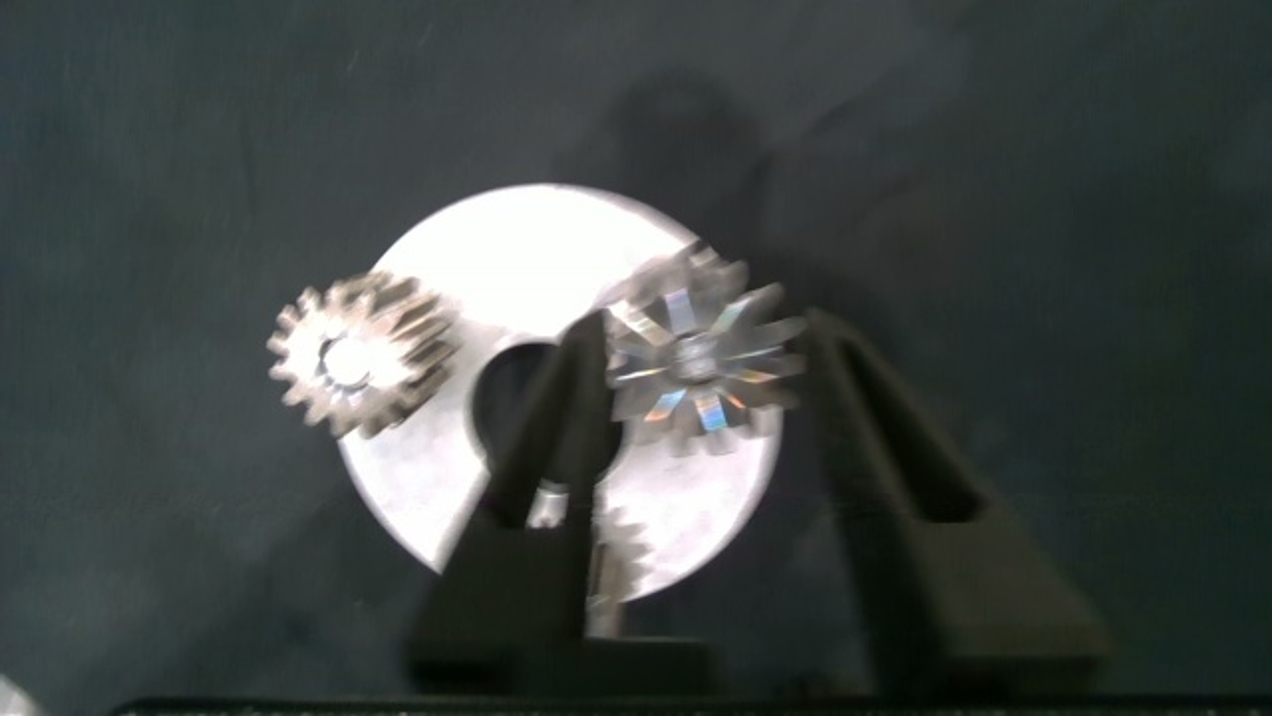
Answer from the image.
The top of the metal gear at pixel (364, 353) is three centimetres above the table.
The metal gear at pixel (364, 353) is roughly five centimetres across.
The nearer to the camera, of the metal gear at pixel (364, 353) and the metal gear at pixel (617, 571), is the metal gear at pixel (364, 353).
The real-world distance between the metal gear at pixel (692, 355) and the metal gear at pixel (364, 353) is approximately ten centimetres.
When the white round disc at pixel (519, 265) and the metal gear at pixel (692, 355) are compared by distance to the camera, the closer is the metal gear.
